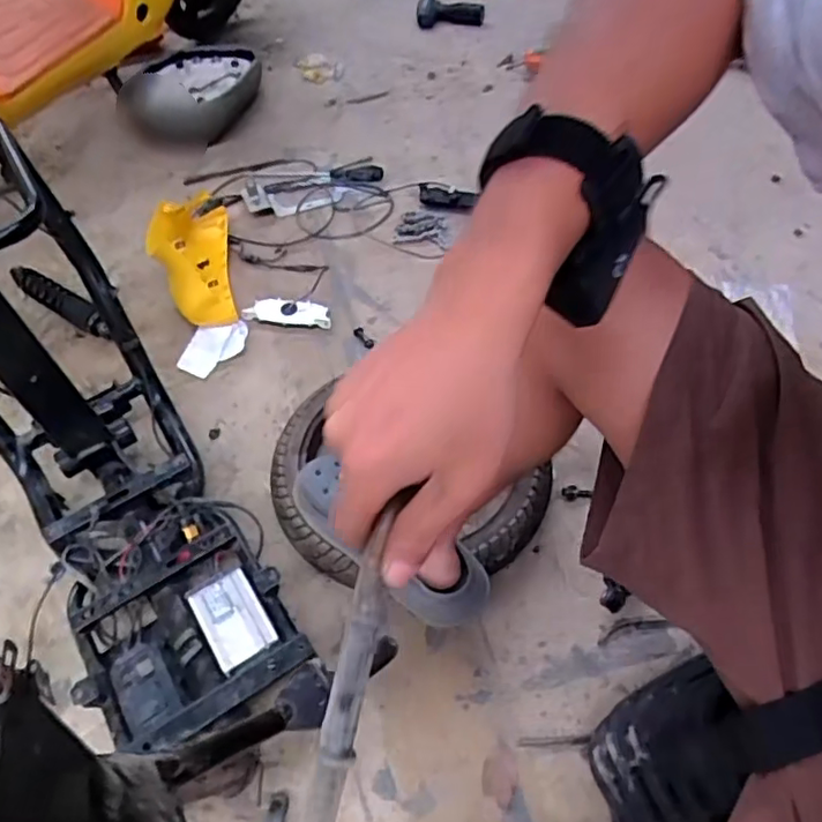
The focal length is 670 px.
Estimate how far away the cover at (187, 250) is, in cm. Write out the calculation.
Edges: (203, 190), (218, 326)
Actual span ≈ 24.3 cm
Apparent span = √((218 - 203)² + (326 - 190)²) = 137 px
Distance from the camera = focal length × actual span / apparent span = 670 × 24.3 / 137 = 118.8 cm
